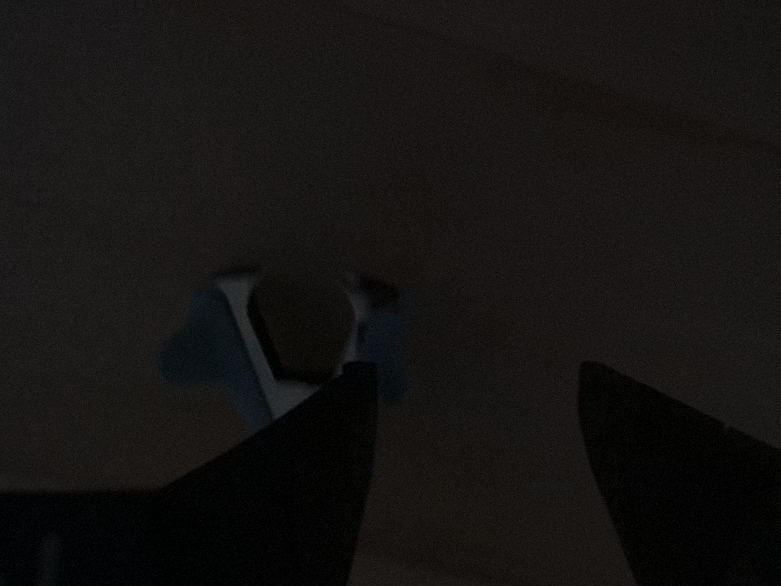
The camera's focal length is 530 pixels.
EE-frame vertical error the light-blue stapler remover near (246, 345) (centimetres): 0.4 up
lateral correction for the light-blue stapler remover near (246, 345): left
